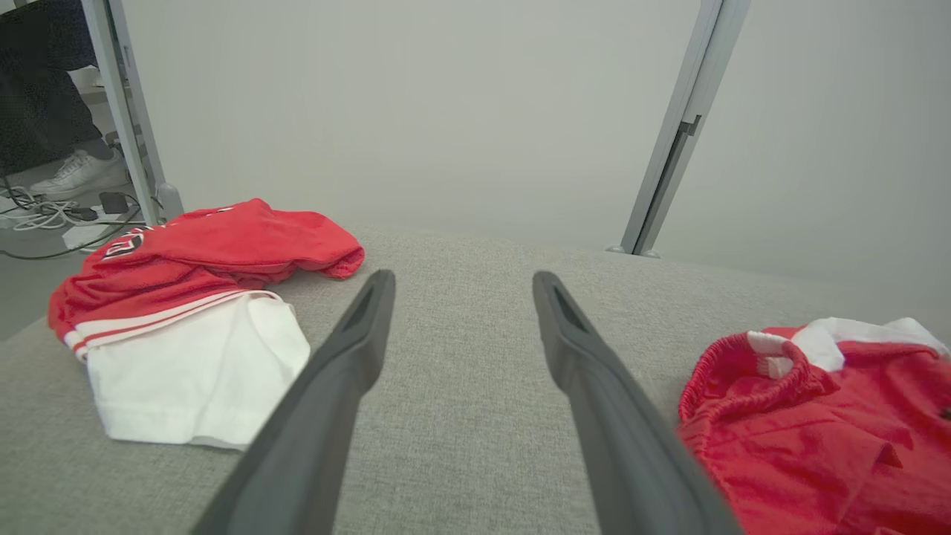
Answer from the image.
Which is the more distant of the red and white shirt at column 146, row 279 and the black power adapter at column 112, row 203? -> The more distant is the black power adapter.
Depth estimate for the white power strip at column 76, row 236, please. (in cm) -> The white power strip at column 76, row 236 sits about 98.1 cm away.
